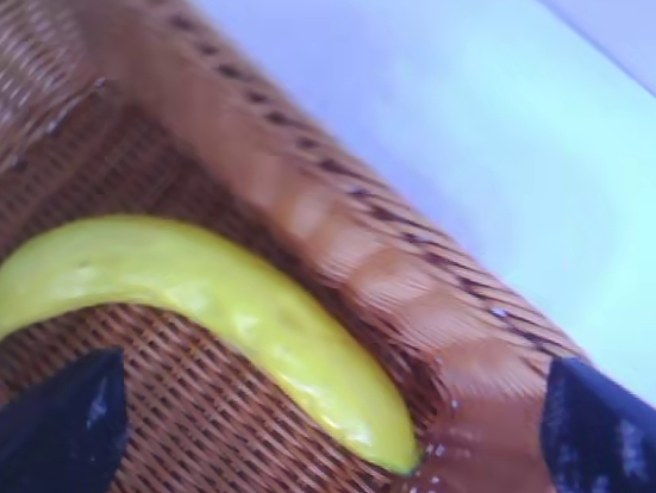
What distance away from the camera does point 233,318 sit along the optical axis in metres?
0.24

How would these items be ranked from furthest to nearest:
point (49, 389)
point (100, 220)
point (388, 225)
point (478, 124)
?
point (478, 124)
point (100, 220)
point (388, 225)
point (49, 389)

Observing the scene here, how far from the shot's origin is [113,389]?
114 mm

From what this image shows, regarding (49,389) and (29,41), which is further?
(29,41)

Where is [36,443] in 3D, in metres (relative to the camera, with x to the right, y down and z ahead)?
(-0.041, 0.028, 0.088)

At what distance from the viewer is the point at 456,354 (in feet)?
0.80

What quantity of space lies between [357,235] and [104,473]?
13.2 centimetres

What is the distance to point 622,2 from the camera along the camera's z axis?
29.0cm

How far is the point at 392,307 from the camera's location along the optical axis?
10.08 inches

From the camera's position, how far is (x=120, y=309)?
0.27m

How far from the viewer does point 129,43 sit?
0.776ft

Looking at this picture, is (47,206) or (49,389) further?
(47,206)

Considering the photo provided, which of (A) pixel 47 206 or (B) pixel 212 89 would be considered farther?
(A) pixel 47 206

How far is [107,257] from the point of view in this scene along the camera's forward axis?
244 millimetres

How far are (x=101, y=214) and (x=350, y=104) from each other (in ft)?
0.43

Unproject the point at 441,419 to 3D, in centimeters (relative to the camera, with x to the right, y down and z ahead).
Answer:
(5.1, 7.8, 27.5)

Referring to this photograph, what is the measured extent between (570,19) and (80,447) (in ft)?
1.02

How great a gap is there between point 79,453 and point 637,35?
30.7 centimetres

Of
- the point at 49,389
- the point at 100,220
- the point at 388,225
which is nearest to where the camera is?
the point at 49,389

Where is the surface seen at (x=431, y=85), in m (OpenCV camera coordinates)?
(0.053, -0.083, 0.314)

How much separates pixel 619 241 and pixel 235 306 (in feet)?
0.64

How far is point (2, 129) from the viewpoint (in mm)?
264

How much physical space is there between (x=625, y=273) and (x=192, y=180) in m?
0.22
